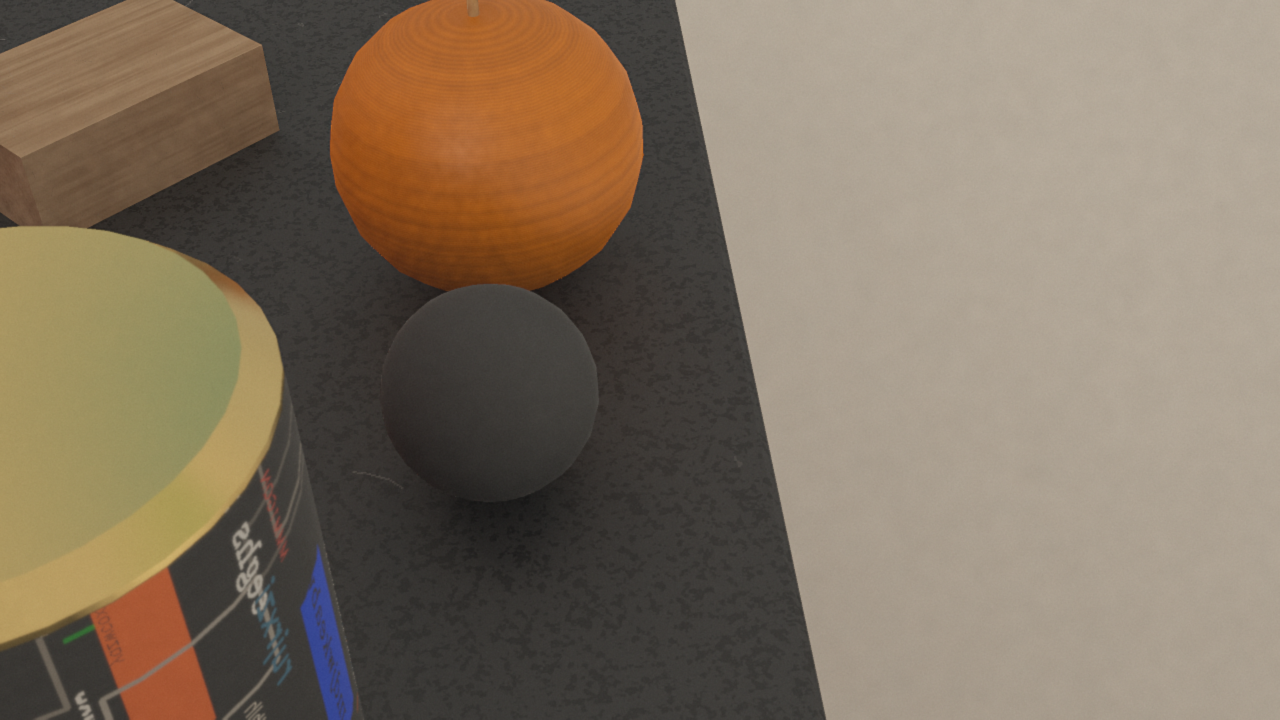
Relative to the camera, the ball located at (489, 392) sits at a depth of 11 in.
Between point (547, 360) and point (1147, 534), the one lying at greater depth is point (1147, 534).
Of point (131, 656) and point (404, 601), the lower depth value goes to point (131, 656).
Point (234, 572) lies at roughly 7 in from the camera.
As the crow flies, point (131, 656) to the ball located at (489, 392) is 5 in.
